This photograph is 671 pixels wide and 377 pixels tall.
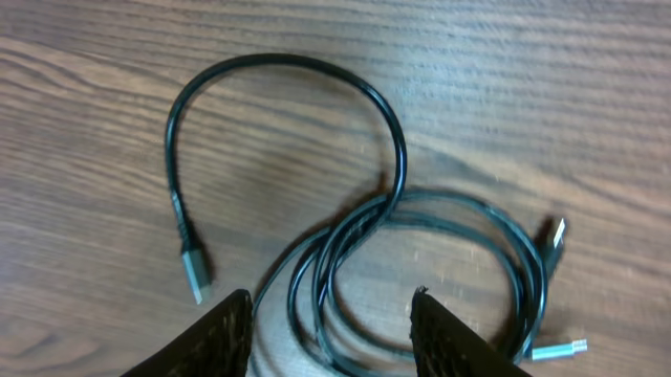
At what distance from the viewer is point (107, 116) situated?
0.177 m

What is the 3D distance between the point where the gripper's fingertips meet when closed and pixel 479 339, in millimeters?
41

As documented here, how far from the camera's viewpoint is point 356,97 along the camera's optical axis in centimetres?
17.0

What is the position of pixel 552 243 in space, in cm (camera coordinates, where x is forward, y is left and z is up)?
(18.1, -11.5, -2.9)

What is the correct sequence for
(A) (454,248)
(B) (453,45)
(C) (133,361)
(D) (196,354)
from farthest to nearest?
1. (C) (133,361)
2. (A) (454,248)
3. (B) (453,45)
4. (D) (196,354)

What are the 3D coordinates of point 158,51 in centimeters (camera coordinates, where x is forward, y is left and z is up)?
(16.9, 8.9, 6.9)

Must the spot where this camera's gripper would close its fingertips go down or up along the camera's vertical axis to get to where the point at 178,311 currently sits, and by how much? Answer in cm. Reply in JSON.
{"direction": "down", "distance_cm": 3.8}

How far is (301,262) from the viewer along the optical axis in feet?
0.619

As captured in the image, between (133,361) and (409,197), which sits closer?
(409,197)

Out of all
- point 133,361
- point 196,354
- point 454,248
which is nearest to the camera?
point 196,354

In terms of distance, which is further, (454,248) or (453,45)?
(454,248)

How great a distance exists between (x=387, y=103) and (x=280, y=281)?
4.43 inches

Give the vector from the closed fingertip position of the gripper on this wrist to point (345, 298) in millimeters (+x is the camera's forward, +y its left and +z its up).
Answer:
(97, -6, -28)

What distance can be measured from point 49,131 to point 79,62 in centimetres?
4.1

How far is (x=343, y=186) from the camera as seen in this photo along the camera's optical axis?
180mm

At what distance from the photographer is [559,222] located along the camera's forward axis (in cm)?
17.9

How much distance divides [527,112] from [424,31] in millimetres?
65

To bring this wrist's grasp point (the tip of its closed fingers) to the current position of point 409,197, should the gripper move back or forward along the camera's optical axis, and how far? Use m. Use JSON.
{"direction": "forward", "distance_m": 0.082}

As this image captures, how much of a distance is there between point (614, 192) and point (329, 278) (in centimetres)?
15.6

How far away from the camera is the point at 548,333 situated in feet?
0.633

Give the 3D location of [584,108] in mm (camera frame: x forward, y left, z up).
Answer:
(167, -123, 40)

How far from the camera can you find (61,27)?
168mm

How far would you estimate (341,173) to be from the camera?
0.178m

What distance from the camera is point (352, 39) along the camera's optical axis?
0.540 ft

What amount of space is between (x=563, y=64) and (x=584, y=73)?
1.2 centimetres

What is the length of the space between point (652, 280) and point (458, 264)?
0.106 meters
